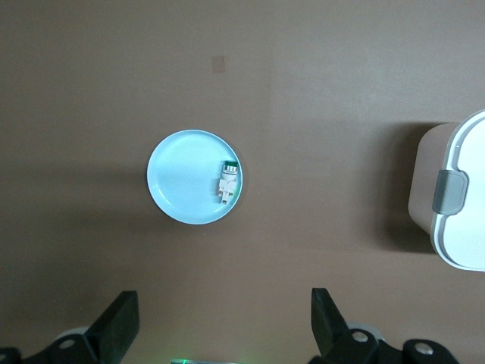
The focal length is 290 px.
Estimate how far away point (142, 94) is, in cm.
55.4
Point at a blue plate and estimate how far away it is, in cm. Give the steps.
Location: (186, 163)
Opposite edges: (147, 177), (242, 177)
Size in the image = 242 - 147 = 95 px
True size ≈ 18.6 cm
Depth = focal length × true size / size in the image = 290 × 18.6 / 95 = 56.8 cm
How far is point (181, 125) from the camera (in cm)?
56.3
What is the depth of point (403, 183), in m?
0.567
